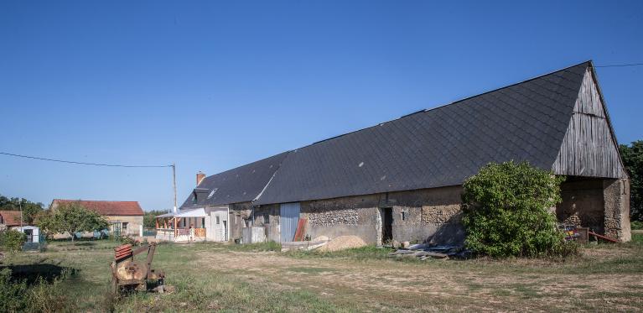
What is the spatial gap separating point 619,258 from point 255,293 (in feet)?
34.0

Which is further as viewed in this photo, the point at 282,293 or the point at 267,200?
the point at 267,200

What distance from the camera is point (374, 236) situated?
2178 centimetres

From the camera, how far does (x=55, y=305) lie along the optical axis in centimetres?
817

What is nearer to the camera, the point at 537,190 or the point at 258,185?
the point at 537,190

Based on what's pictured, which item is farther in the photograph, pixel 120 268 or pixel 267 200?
pixel 267 200

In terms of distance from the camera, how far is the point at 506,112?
1925cm

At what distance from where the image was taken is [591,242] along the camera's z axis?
698 inches

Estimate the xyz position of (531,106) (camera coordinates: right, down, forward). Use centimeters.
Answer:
(780, -187, 1833)

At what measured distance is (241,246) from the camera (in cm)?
2911

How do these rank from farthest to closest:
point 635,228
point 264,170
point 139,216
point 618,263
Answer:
point 139,216
point 264,170
point 635,228
point 618,263

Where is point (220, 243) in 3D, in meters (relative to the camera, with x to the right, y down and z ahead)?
(-6.99, 6.01, 33.97)

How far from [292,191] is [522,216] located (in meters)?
16.9

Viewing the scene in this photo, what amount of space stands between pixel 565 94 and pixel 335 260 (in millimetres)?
10078

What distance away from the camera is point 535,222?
14.2 m

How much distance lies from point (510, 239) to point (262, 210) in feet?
66.3

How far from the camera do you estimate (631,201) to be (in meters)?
34.6

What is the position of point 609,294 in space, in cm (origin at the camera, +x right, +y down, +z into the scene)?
(477, 229, 814)

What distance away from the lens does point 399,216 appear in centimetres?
2066

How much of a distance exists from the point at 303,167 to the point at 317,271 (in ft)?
59.0

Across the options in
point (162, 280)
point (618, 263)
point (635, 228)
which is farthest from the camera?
point (635, 228)

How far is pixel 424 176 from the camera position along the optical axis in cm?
1988

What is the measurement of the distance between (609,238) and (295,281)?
41.8ft
